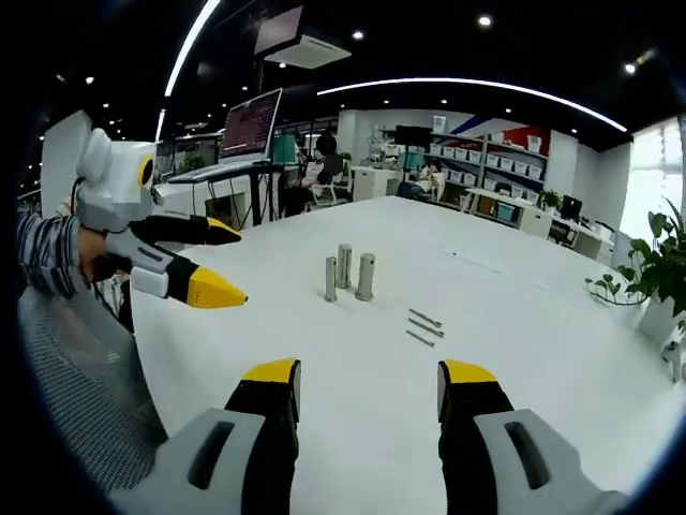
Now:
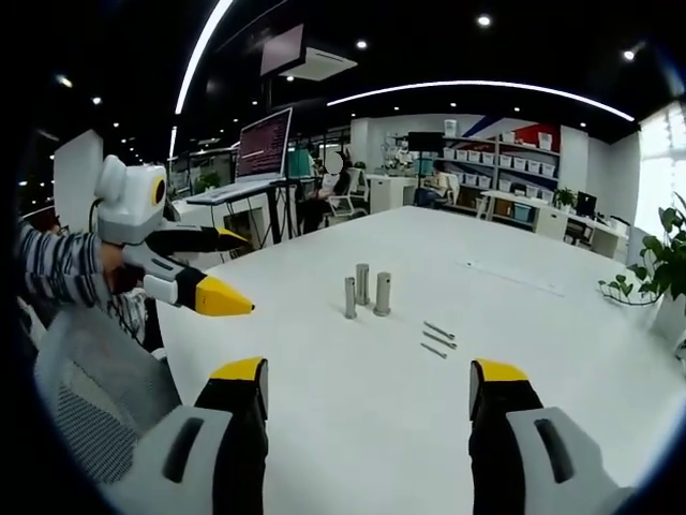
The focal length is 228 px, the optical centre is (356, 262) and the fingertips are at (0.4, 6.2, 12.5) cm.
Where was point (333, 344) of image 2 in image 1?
[313, 329]
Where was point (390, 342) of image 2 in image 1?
[373, 328]
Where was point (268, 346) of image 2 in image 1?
[252, 333]
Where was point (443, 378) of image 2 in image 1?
[430, 368]
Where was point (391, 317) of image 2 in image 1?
[374, 302]
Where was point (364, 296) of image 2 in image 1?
[346, 279]
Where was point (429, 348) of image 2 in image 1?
[414, 336]
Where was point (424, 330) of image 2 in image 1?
[410, 317]
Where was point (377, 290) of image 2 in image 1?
[360, 272]
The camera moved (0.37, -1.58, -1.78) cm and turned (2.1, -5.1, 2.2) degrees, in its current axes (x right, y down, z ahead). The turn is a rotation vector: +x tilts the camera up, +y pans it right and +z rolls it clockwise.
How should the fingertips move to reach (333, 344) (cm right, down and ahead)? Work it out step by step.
Match in image 1: (313, 329)
Lens distortion: small
Without the rotation = (313, 329) rotated by (-2.1, 5.1, -2.2) degrees = (336, 339)
Parallax in y = 339 − 344 = -5 px, too small to triangulate
Estimated depth ≈ 27.9 cm
Right of the camera ≈ -2.9 cm
Down from the camera ≈ 10.6 cm
Offset = (right, down, depth) − fingertips = (-2.9, 10.6, 27.9) − (0.4, 6.2, 12.5) = (-3.3, 4.4, 15.4) cm
Would closing now pinch that exact spot? no
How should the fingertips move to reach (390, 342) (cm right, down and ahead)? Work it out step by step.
Match in image 1: (373, 328)
Lens distortion: small
Without the rotation = (373, 328) rotated by (-2.1, 5.1, -2.2) degrees = (397, 337)
Parallax in x = 397 − 390 = 7 px, too small to triangulate
Estimated depth ≈ 28.2 cm
Right of the camera ≈ 4.5 cm
Down from the camera ≈ 10.4 cm
Offset = (right, down, depth) − fingertips = (4.5, 10.4, 28.2) − (0.4, 6.2, 12.5) = (4.1, 4.2, 15.7) cm
Would closing now pinch that exact spot? no
